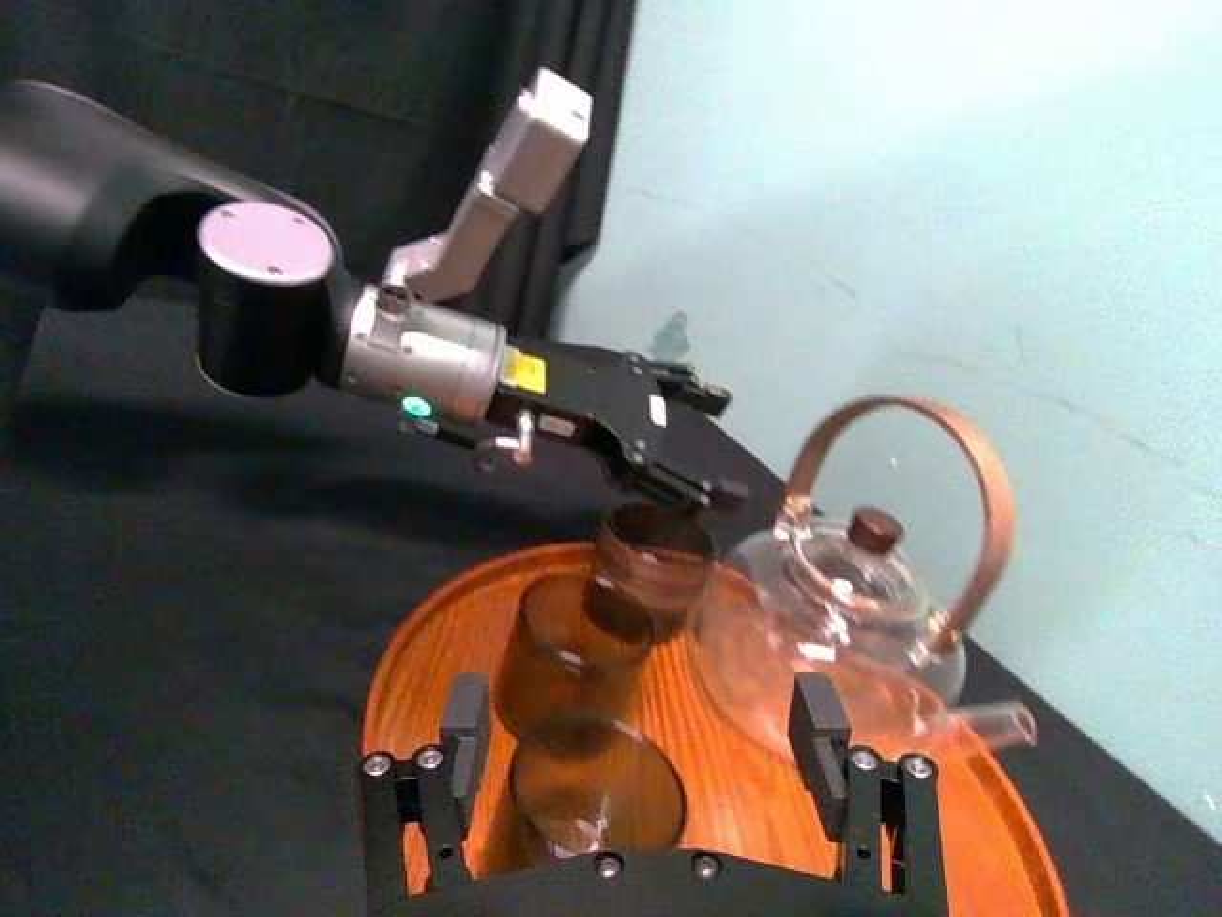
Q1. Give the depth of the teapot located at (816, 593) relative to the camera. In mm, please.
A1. 383 mm

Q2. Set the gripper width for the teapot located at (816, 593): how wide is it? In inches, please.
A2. 4.7 in

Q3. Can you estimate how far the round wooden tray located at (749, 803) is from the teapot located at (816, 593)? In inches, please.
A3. 4.2 in

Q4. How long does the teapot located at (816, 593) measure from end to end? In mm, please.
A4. 191 mm

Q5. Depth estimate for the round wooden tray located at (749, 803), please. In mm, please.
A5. 356 mm

